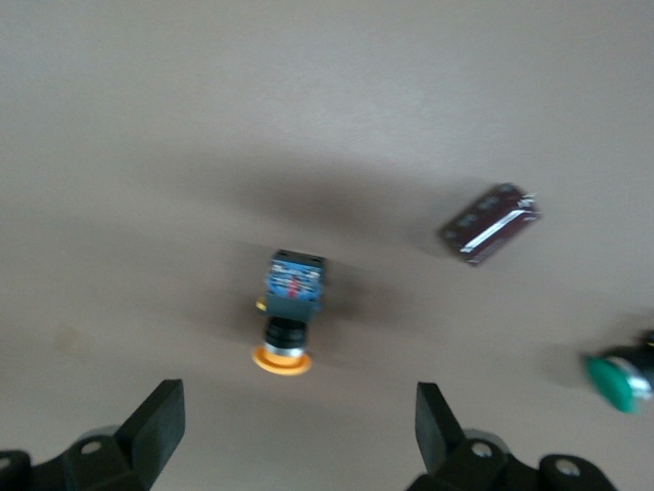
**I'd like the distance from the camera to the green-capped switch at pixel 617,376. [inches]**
The camera is 10.2 inches from the green-capped switch at pixel 617,376.

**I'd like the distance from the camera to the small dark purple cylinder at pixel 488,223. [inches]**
The camera is 9.5 inches from the small dark purple cylinder at pixel 488,223.

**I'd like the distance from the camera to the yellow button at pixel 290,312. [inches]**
The camera is 10.0 inches from the yellow button at pixel 290,312.

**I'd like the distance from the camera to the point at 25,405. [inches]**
The camera is 12.6 inches from the point at 25,405.

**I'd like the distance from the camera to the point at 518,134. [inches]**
The camera is 9.8 inches from the point at 518,134.

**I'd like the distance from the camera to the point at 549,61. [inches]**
The camera is 9.4 inches from the point at 549,61.

